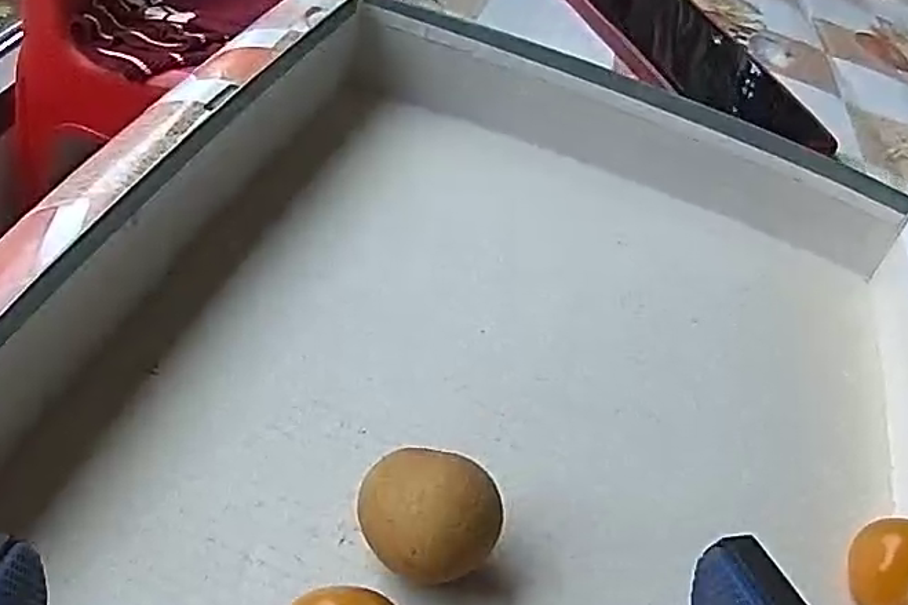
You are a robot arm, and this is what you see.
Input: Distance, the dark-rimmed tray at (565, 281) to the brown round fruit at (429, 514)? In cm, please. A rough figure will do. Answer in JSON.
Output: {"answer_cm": 11}
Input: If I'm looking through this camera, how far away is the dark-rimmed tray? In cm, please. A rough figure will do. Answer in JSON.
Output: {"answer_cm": 24}
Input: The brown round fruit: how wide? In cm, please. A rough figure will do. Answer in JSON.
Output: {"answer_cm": 3}
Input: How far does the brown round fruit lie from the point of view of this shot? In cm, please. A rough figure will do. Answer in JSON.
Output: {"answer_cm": 14}
